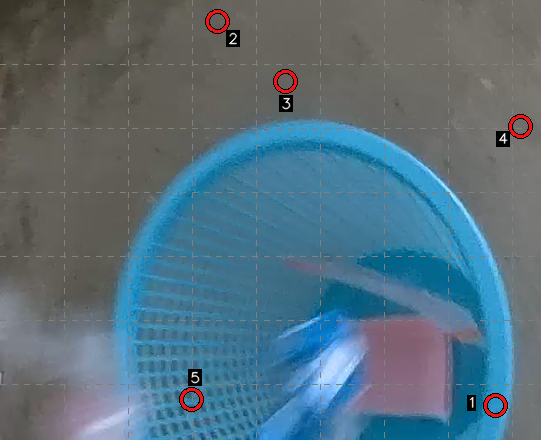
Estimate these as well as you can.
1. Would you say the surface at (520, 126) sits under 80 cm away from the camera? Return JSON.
{"estimate": true}
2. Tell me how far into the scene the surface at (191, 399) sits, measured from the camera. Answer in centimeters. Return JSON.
{"estimate_cm": 36.9}
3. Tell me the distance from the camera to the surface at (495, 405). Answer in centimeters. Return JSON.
{"estimate_cm": 22.2}
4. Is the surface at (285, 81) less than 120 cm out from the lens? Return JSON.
{"estimate": true}
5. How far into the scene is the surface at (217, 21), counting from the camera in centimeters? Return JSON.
{"estimate_cm": 63.3}
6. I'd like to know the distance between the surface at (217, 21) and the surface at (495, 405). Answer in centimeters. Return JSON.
{"estimate_cm": 56.5}
